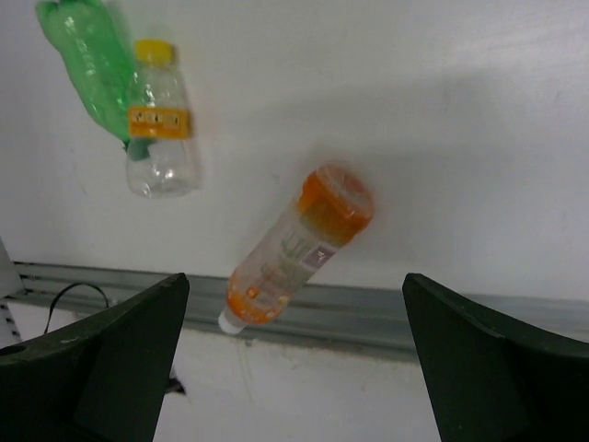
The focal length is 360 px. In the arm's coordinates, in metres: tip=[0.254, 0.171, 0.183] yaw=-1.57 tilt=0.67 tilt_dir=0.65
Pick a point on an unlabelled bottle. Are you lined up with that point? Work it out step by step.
Unlabelled bottle: pixel (332, 209)
Going straight down, the gripper lands at: (392, 186)
Gap right in the image ~ -0.032 m
Gap up in the image ~ -0.009 m
Image right, in the arm's axes = (cos(yaw), sin(yaw)) = (cos(-1.57), sin(-1.57)) = (0.001, -1.000)
Image up, in the arm's axes = (-sin(yaw), cos(yaw)) = (1.000, 0.001)
Move = gap right * image right + gap up * image up = -0.032 * (0.001, -1.000) + (-0.009) * (1.000, 0.001) = (-0.009, 0.032) m
New position = tip + move = (0.254, 0.171) + (-0.009, 0.032) = (0.245, 0.203) m
Distance to move = sqrt((-0.009)**2 + 0.032**2) = 0.033 m
Lined up (within 0.02 m)? 0.033 >= 0.02, so no
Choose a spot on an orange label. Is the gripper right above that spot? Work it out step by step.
Orange label: pixel (148, 122)
Going straight down, the gripper lands at: (392, 186)
Gap right in the image ~ -0.217 m
Gap up in the image ~ 0.054 m
Image right, in the arm's axes = (cos(yaw), sin(yaw)) = (cos(-1.57), sin(-1.57)) = (0.001, -1.000)
Image up, in the arm's axes = (-sin(yaw), cos(yaw)) = (1.000, 0.001)
Move = gap right * image right + gap up * image up = -0.217 * (0.001, -1.000) + 0.054 * (1.000, 0.001) = (0.054, 0.217) m
New position = tip + move = (0.254, 0.171) + (0.054, 0.217) = (0.308, 0.388) m
Distance to move = sqrt(0.054**2 + 0.217**2) = 0.224 m
Lined up (within 0.02 m)? 0.224 >= 0.02, so no
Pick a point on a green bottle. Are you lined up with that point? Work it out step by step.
Green bottle: pixel (78, 27)
Going straight down, the gripper lands at: (392, 186)
Gap right in the image ~ -0.281 m
Gap up in the image ~ 0.138 m
Image right, in the arm's axes = (cos(yaw), sin(yaw)) = (cos(-1.57), sin(-1.57)) = (0.001, -1.000)
Image up, in the arm's axes = (-sin(yaw), cos(yaw)) = (1.000, 0.001)
Move = gap right * image right + gap up * image up = -0.281 * (0.001, -1.000) + 0.138 * (1.000, 0.001) = (0.138, 0.281) m
New position = tip + move = (0.254, 0.171) + (0.138, 0.281) = (0.392, 0.452) m
Distance to move = sqrt(0.138**2 + 0.281**2) = 0.313 m
Lined up (within 0.02 m)? 0.313 >= 0.02, so no
